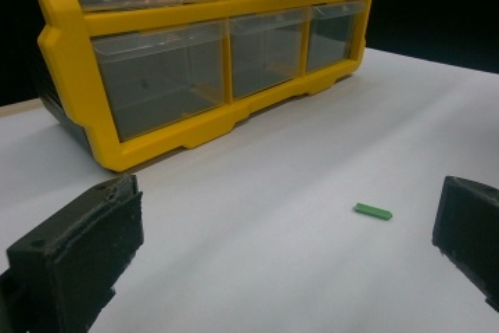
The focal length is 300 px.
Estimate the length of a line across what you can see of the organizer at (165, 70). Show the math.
Physical size ≈ 32.6 cm
Edges: (39, 85), (330, 85)
Size in pixels = 330 − 39 = 291 px
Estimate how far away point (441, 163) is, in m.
0.279
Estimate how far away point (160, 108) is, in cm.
26.0
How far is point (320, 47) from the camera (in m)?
0.388
